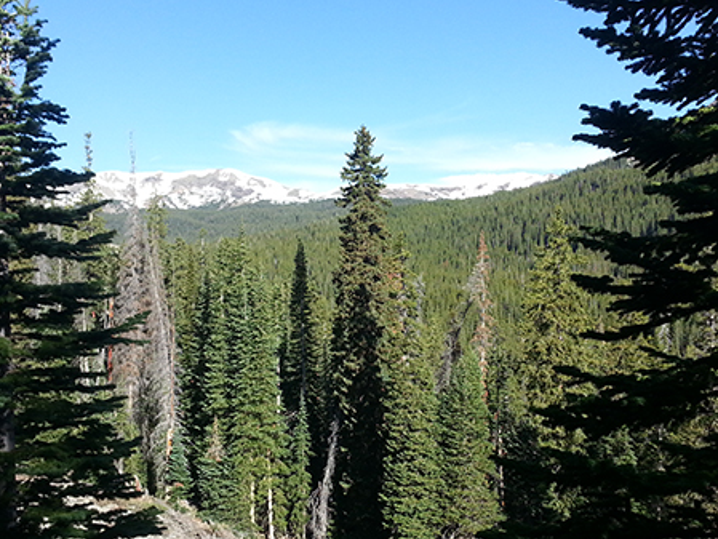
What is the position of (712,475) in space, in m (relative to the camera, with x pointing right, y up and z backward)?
(2.79, -1.63, -4.27)

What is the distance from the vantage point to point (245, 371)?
105 feet

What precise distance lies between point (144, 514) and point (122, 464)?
28846 millimetres

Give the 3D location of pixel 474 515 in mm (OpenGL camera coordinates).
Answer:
(5545, -11882, -26112)

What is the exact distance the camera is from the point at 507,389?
33.8 meters

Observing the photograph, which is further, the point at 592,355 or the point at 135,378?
the point at 135,378

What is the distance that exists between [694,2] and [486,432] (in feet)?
83.3

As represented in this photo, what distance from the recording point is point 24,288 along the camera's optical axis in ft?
27.5

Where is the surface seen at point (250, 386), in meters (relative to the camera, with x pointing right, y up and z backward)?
(-6.26, -6.78, -31.81)

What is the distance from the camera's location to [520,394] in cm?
3317

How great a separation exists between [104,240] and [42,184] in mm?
1708

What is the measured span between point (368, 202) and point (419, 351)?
8213 millimetres

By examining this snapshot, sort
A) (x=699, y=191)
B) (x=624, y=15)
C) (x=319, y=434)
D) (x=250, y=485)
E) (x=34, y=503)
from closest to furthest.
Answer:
(x=699, y=191) < (x=624, y=15) < (x=34, y=503) < (x=250, y=485) < (x=319, y=434)

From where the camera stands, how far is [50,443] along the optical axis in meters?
8.05

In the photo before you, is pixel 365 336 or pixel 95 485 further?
pixel 365 336

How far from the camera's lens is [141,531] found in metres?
8.22

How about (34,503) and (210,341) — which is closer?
(34,503)

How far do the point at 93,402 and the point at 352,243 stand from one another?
21.1m

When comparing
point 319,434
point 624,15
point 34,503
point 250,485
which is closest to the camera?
point 624,15

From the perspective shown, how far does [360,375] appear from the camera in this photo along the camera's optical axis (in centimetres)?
2888

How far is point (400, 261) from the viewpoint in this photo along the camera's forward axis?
30.5 m

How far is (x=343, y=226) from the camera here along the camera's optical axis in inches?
1148

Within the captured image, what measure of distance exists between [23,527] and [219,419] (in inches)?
1100
